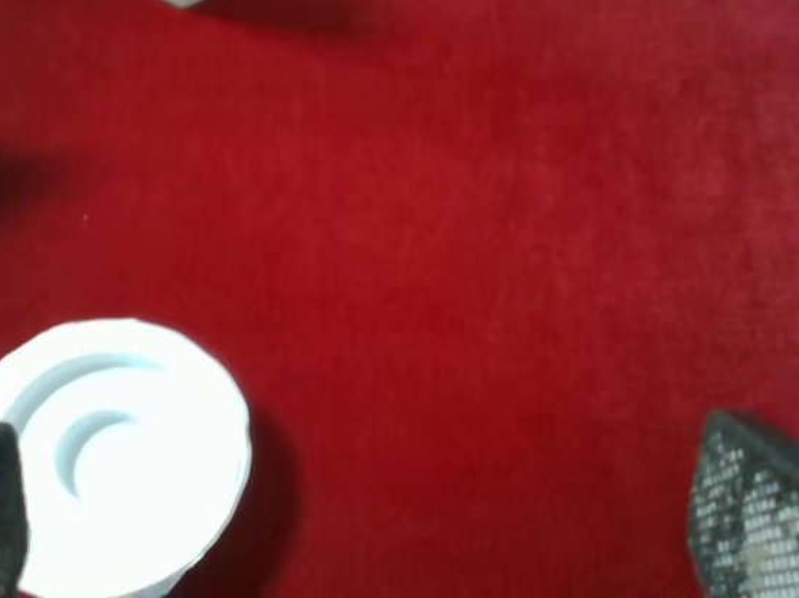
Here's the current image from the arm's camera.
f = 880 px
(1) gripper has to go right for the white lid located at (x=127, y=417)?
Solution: no
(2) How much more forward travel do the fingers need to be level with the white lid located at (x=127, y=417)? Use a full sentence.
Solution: The gripper's remaining advance to be level with the white lid located at (x=127, y=417) is 18.9 cm.
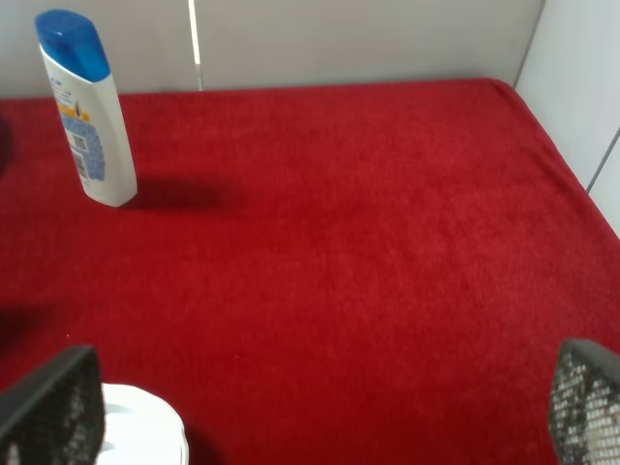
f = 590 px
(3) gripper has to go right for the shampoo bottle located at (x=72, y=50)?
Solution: no
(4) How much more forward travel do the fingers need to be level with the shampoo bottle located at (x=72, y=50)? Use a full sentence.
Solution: The gripper's remaining advance to be level with the shampoo bottle located at (x=72, y=50) is 33.5 cm.
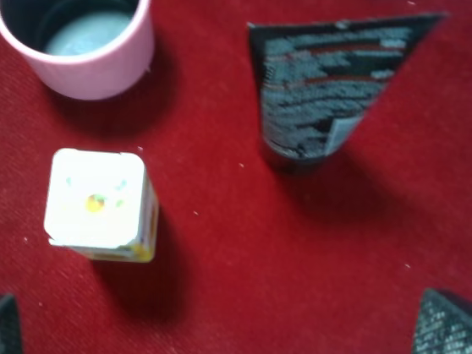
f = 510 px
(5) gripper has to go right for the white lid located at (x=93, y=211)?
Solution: no
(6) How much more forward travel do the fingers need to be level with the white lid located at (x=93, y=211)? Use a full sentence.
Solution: The gripper's remaining advance to be level with the white lid located at (x=93, y=211) is 11.0 cm.
